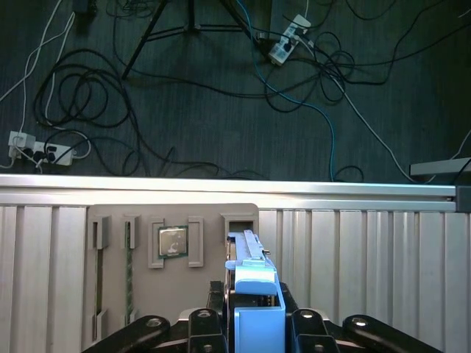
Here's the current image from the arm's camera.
After the disk and the processor chip at (173, 241) trade places, the processor chip at (173, 241) ends up on which side of where it started in the image, left or right?
Right
Which horizontal direction in the camera image points from the disk toward the processor chip at (173, 241): left or right?
Left
